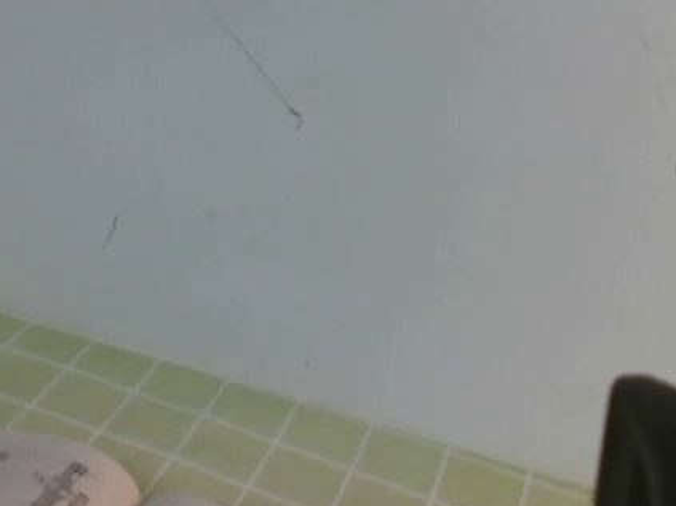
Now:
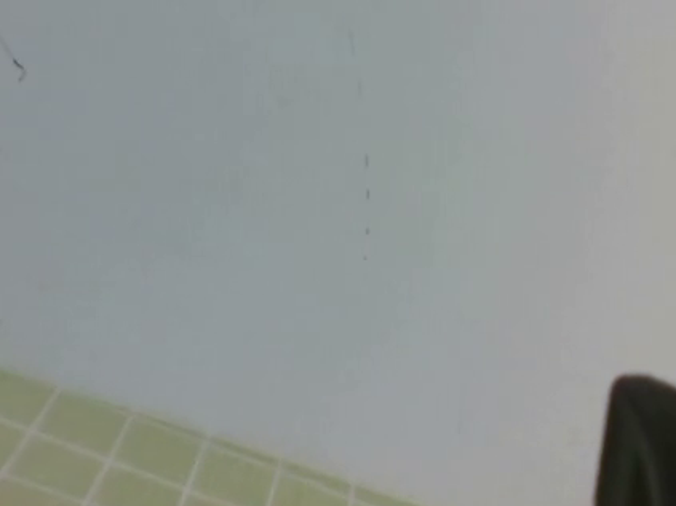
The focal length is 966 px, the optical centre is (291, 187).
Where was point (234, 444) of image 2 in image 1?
[560, 476]
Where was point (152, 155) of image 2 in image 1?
[439, 188]
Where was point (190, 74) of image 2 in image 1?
[470, 101]
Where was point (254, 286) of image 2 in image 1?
[564, 313]
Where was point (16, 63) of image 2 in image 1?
[295, 113]
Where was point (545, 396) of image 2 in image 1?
out of view
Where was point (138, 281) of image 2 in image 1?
[438, 315]
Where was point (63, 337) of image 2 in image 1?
[370, 373]
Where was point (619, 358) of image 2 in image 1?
out of view
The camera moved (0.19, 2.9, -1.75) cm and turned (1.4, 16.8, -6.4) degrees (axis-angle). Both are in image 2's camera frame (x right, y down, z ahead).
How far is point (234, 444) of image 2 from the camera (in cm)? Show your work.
In image 1: (560, 476)
Lens distortion: small
Corrected for the turn = (560, 476) rotated by (-1.4, -16.8, 6.4) degrees = (238, 504)
Shift in y = 504 - 444 = 60 px
Pixels from centre = 504 - 187 = 317 px
Depth = (focal length · move down - pixels from centre · move ahead) / shift = (966 · 2.9 - 317 · (-1.75)) / 60 = (2801.4 - (-554.75)) / 60 = 3356.15 / 60 = 55.9 cm
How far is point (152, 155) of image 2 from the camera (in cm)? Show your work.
In image 1: (439, 188)
Lens distortion: small
Corrected for the turn = (439, 188) rotated by (-1.4, -16.8, 6.4) degrees = (152, 212)
Shift in y = 212 - 155 = 57 px
Pixels from centre = 212 - 187 = 25 px
Depth = (focal length · move down - pixels from centre · move ahead) / shift = (966 · 2.9 - 25 · (-1.75)) / 57 = (2801.4 - (-43.75)) / 57 = 2845.15 / 57 = 49.9 cm
